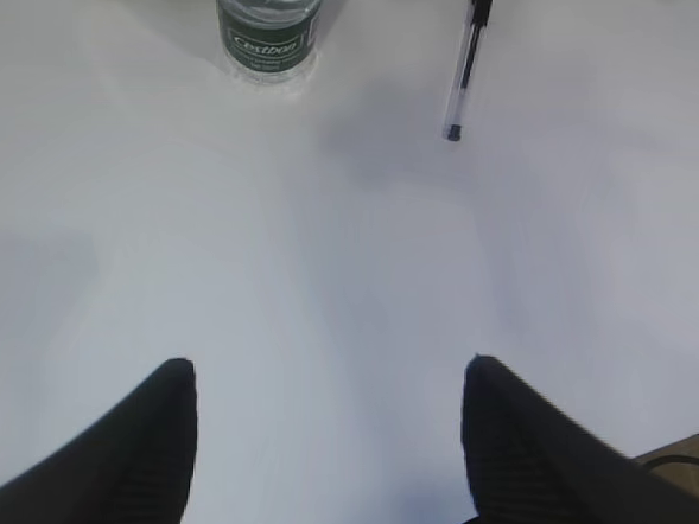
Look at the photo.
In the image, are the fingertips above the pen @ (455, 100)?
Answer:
No.
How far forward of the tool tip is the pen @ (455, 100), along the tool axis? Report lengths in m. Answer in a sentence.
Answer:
The approach depth from the fingertips to the pen @ (455, 100) is about 0.30 m.
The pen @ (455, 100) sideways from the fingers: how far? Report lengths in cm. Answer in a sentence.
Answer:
The lateral move that lines the hand up with the pen @ (455, 100) is 9 cm right.
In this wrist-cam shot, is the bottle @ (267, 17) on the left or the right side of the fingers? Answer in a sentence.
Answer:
Aligning the TCP with the bottle @ (267, 17) requires a shift to the left.
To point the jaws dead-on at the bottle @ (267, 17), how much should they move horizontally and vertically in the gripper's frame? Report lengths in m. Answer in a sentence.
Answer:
The sideways and vertical offset from the gripper's axis to the bottle @ (267, 17) is 0.03 m left and 0.07 m up.
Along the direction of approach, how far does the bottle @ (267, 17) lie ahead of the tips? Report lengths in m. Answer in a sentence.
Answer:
In the pointing direction, the distance still to close between the jaws and the bottle @ (267, 17) is 0.22 m.
